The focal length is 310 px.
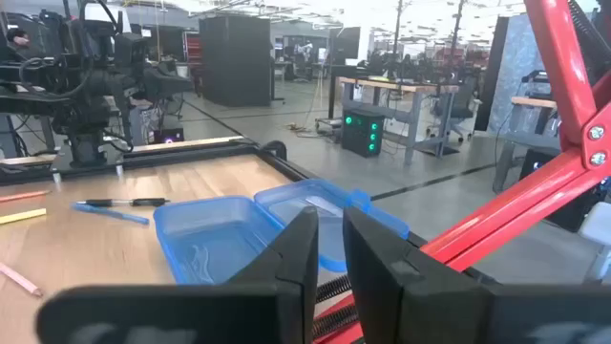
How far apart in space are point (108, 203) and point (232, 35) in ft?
15.835

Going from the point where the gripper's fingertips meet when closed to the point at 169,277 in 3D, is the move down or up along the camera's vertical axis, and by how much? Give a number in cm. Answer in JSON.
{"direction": "down", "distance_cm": 10.5}

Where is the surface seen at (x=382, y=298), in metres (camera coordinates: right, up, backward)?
(0.017, -0.028, -0.069)

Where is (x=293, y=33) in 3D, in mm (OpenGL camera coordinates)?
(-168, 2120, -4754)

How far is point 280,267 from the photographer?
0.207 feet

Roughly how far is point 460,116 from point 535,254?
7.858ft

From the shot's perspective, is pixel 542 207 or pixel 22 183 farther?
pixel 22 183

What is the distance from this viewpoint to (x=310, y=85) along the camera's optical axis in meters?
4.956

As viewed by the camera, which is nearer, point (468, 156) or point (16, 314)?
point (16, 314)

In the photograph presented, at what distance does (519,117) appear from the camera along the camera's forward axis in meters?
2.953

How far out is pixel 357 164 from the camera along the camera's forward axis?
330.6 centimetres

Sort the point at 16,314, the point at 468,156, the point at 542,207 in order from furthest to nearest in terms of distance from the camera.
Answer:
the point at 468,156 > the point at 16,314 > the point at 542,207

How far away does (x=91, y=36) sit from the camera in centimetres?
54.4

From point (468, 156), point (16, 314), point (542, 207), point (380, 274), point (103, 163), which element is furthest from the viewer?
point (468, 156)

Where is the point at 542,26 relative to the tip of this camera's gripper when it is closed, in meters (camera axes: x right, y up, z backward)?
(0.095, 0.083, -0.026)

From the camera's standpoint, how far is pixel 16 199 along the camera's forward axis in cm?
52.8

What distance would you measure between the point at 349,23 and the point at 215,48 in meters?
2.096

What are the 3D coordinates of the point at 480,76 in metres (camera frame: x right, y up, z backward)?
(2.404, 1.298, -4.205)

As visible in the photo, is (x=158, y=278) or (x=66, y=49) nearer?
(x=158, y=278)

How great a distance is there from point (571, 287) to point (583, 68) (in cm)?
15.8

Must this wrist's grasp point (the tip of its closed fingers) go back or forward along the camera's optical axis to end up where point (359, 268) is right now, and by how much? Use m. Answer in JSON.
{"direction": "back", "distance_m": 0.024}

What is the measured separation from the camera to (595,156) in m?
0.155

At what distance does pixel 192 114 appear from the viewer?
4.636 meters

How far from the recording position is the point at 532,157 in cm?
252.7

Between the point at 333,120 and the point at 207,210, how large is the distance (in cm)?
386.4

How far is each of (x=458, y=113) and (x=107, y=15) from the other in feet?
13.248

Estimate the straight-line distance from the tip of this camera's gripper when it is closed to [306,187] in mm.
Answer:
442
